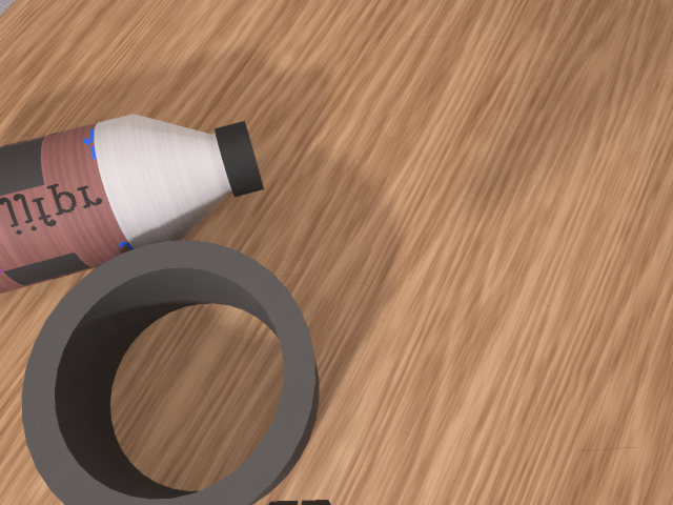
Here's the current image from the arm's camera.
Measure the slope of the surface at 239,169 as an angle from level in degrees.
48
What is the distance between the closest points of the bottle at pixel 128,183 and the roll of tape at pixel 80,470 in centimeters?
0.9
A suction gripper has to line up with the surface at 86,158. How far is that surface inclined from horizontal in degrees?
1
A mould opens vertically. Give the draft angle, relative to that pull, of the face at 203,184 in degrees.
32
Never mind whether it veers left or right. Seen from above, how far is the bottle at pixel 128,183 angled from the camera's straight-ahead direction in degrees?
73
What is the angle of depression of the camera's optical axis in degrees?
69
